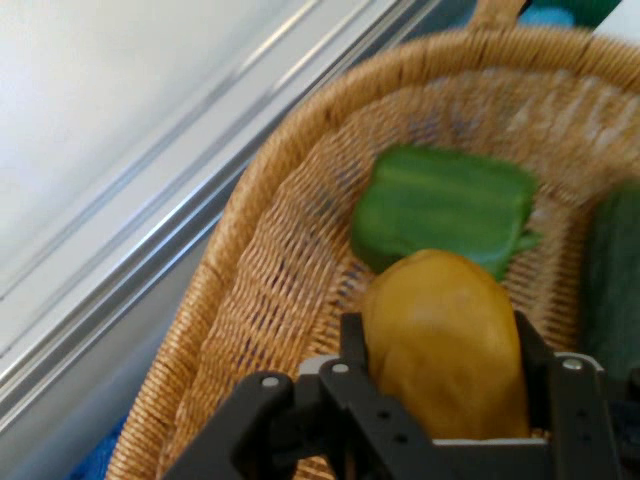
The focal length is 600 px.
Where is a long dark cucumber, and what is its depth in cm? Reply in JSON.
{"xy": [612, 279], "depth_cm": 27.8}
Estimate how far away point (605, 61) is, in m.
0.295
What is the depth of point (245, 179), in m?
0.282
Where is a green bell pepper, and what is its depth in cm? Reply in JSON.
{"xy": [439, 214], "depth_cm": 27.3}
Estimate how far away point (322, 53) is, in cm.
42.7
